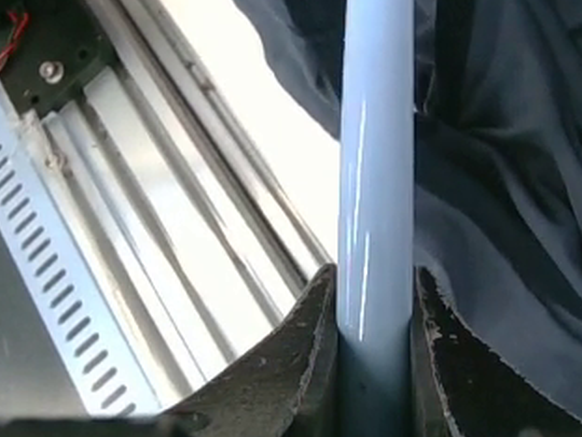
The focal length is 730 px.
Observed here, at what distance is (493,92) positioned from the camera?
27.0cm

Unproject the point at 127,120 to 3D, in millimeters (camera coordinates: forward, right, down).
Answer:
(430, -91, -56)

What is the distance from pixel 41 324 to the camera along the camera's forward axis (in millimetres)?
429

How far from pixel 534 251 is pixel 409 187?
16.0 centimetres

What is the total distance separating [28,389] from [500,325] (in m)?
0.27

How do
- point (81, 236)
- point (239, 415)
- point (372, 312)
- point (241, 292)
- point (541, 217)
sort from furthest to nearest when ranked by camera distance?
1. point (81, 236)
2. point (241, 292)
3. point (541, 217)
4. point (372, 312)
5. point (239, 415)

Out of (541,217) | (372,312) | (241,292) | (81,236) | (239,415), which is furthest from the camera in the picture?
(81,236)

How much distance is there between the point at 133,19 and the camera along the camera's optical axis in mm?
444

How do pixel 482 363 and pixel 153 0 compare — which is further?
pixel 153 0

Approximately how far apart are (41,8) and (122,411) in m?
0.25

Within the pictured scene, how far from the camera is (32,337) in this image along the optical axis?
431 millimetres

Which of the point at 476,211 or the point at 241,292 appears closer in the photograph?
the point at 476,211

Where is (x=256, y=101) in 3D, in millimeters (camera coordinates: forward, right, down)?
(393, -17, -62)

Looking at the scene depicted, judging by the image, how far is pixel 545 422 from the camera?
75mm

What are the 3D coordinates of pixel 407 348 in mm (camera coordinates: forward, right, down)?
(109, 18, 19)

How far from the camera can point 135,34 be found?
1.449 ft

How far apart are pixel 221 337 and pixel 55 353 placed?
10.3 centimetres

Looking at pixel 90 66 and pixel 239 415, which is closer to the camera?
pixel 239 415

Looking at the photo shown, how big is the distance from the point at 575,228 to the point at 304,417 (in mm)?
198

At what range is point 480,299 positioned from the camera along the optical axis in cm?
27.0

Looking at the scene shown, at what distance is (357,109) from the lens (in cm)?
11.9

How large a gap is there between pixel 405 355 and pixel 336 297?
19 millimetres

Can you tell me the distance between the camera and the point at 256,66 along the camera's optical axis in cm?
39.7
